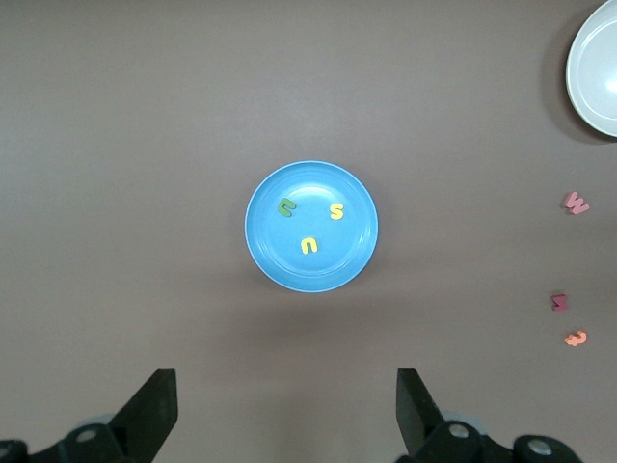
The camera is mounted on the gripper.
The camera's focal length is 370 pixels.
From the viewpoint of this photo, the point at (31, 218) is 58.3 cm away.
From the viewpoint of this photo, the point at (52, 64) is 54.9 cm away.
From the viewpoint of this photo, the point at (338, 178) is 55.3 cm away.
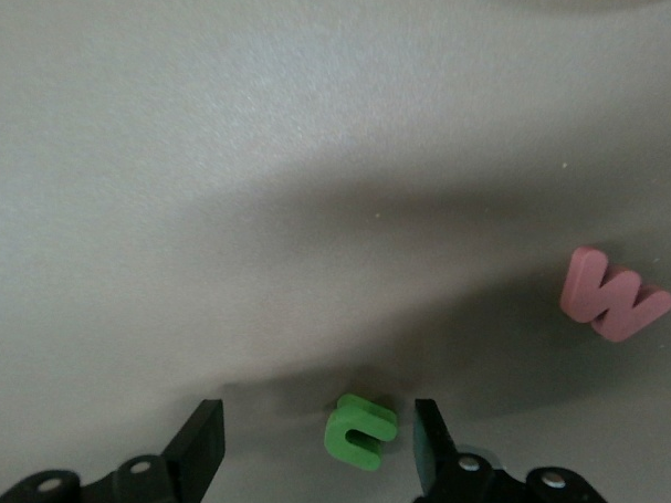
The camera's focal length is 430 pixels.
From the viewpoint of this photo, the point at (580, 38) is 13.2 cm away.
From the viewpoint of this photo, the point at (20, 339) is 16.6 cm away.
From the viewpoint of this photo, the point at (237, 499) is 17.5 cm away.
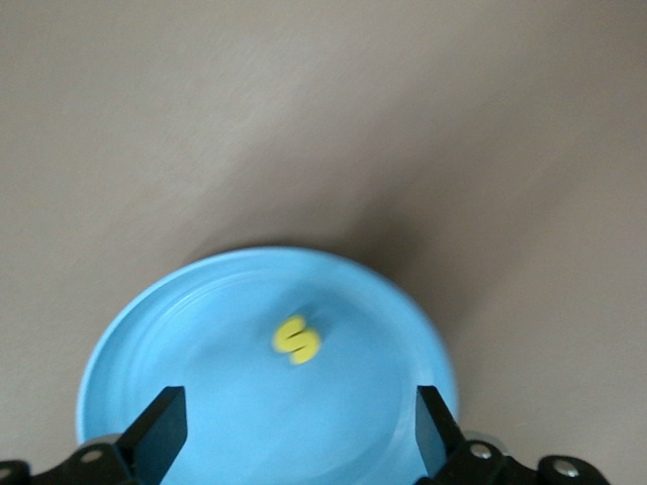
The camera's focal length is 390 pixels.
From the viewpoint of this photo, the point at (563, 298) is 23.4 cm away.
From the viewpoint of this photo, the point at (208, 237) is 20.8 cm away.
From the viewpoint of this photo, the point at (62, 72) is 18.6 cm away.
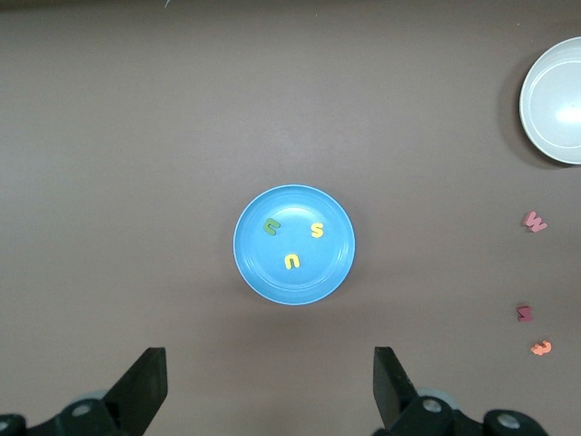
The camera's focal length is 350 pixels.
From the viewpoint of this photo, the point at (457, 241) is 59.3 cm away.
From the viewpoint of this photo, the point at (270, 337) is 60.8 cm away.
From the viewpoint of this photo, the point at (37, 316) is 61.0 cm away.
